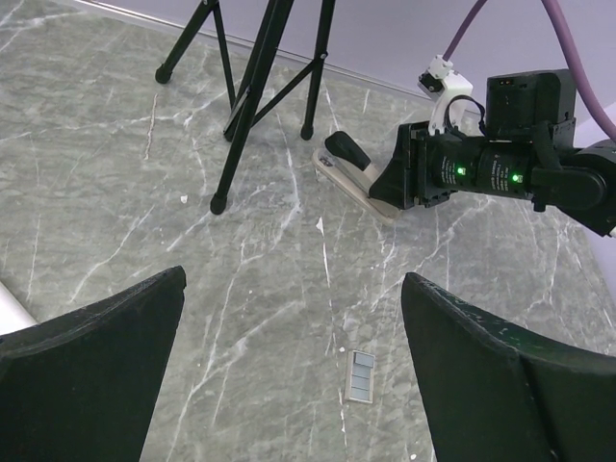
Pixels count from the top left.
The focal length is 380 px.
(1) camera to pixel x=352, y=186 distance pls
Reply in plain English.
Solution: The depth of pixel x=352, y=186 is 55.9 centimeters.
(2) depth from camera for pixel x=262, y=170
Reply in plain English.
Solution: Pixel x=262, y=170 lies at roughly 50.8 centimeters from the camera.
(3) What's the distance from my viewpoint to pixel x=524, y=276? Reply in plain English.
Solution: Seen from the camera, pixel x=524, y=276 lies at a depth of 62.8 centimeters.
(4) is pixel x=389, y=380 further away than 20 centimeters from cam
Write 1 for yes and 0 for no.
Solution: 1
